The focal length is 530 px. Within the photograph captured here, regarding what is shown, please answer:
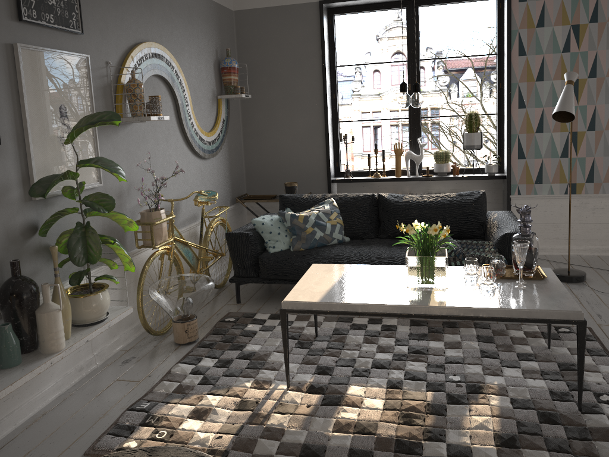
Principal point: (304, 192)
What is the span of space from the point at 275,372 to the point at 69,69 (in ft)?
6.90

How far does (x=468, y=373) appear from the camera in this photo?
287 cm

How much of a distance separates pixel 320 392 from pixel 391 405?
1.24ft

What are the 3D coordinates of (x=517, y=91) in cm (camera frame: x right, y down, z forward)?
(204, -97, 504)

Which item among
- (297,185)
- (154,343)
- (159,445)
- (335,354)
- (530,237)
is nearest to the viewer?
(159,445)

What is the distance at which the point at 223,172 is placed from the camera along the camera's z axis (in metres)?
5.27

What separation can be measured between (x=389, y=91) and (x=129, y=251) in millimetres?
33364

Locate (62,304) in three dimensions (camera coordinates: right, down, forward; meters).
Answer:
(-1.21, 0.56, 2.63)

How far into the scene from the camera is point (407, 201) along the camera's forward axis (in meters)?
4.37

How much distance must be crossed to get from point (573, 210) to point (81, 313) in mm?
4434

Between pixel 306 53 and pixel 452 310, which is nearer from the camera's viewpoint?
pixel 452 310

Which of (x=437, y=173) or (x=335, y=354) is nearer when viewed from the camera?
(x=335, y=354)

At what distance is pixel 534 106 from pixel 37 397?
15.3ft

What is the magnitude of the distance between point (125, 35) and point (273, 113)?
7.29 ft

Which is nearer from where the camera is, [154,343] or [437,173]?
[154,343]

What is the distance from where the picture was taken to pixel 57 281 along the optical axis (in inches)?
104

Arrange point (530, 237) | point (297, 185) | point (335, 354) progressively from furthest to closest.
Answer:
1. point (297, 185)
2. point (335, 354)
3. point (530, 237)

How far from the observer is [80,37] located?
3173 mm

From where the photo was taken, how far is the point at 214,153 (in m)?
4.97

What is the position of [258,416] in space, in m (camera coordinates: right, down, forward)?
(-0.22, 1.09, 2.55)

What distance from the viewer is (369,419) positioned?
2.48 metres

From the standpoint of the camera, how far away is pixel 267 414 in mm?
2566

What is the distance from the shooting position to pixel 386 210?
4405 mm
